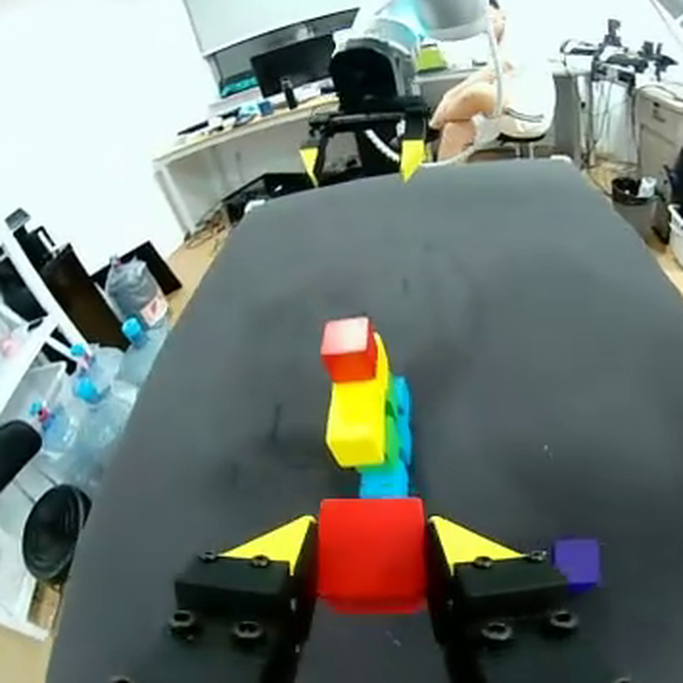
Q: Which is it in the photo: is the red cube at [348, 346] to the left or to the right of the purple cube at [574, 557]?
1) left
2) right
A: 1
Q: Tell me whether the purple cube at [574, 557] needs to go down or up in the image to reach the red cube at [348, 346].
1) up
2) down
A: 1
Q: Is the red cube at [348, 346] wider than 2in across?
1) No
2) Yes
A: 1
